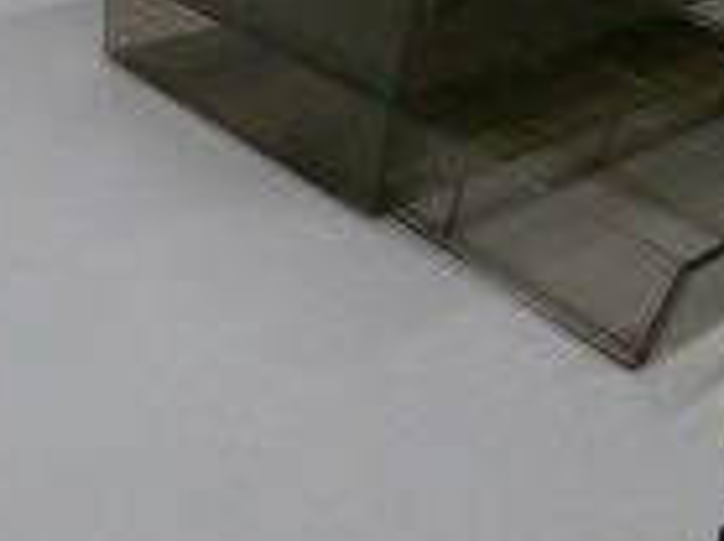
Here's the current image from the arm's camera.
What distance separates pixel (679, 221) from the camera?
36.4 cm
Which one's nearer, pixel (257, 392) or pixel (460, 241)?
pixel (257, 392)
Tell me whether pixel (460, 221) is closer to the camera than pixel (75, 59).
yes
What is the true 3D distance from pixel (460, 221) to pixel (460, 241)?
0.6 cm
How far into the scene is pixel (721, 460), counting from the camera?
27.0 cm
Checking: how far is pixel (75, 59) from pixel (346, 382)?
19.3 cm
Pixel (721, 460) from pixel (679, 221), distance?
11.1 cm
